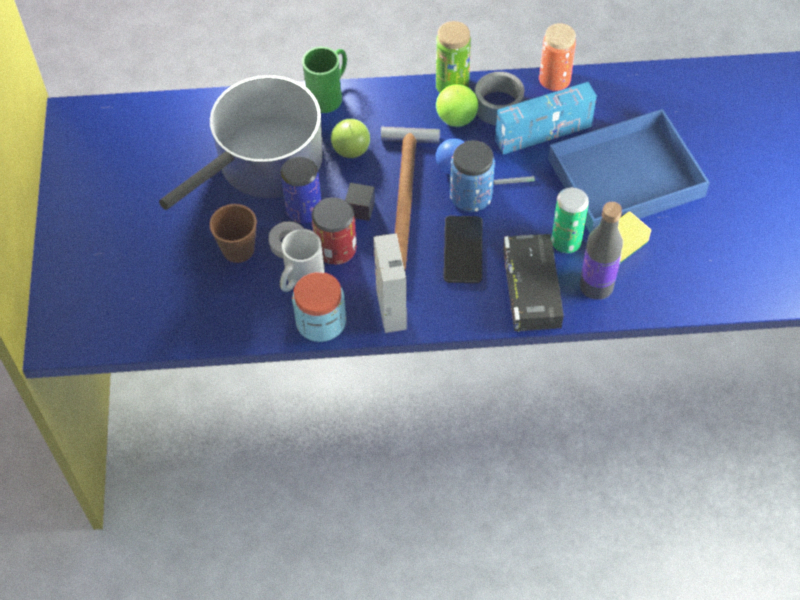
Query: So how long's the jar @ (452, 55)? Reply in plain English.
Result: I'd put the jar @ (452, 55) at 0.12 m.
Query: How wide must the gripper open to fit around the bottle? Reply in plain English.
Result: 0.06 m
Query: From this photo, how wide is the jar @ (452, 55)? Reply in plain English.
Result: Approximately 0.06 m.
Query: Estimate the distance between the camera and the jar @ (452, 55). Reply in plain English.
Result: 2.49 m or so.
